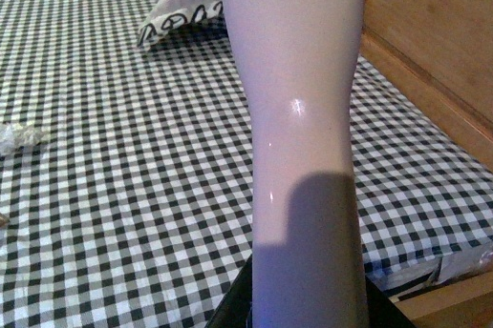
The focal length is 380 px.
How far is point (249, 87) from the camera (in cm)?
9.1
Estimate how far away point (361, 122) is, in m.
0.581
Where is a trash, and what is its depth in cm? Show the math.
Location: (6, 134)
Edge pixels: (9, 153), (12, 123)
Apparent size = √((12 − 9)² + (153 − 123)²) = 30 px
True size ≈ 3.8 cm
Depth = focal length × true size ÷ apparent size = 380 × 3.8 ÷ 30 = 48.1 cm
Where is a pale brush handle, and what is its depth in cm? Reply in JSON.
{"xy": [295, 94], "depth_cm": 8.3}
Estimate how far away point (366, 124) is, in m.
0.577
